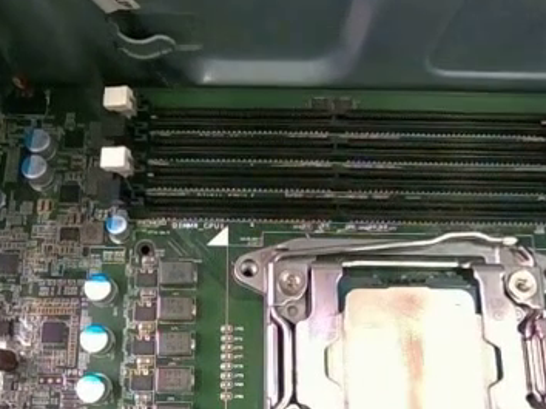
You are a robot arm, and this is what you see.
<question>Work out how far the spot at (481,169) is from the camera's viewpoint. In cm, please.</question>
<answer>20 centimetres</answer>
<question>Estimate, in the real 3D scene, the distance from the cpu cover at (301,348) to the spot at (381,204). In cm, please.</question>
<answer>5 centimetres</answer>
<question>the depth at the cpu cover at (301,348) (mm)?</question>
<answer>177 millimetres</answer>
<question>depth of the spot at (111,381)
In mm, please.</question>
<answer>174 millimetres</answer>
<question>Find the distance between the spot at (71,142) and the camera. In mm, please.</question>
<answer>197 millimetres</answer>
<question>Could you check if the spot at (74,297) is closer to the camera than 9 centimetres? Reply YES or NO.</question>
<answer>NO</answer>
